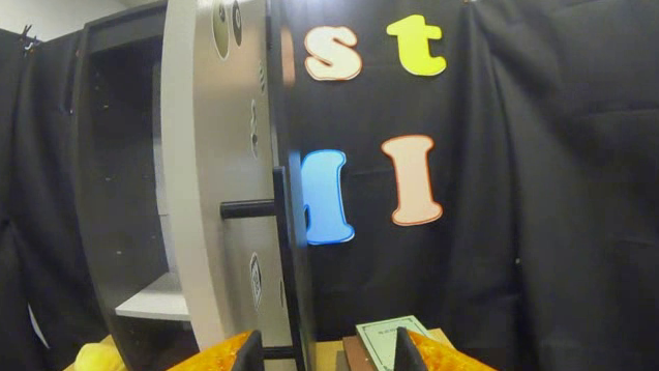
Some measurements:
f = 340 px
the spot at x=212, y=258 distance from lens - 13 cm.
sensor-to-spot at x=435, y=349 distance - 12 cm.
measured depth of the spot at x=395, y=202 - 96 cm.
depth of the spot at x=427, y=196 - 96 cm.
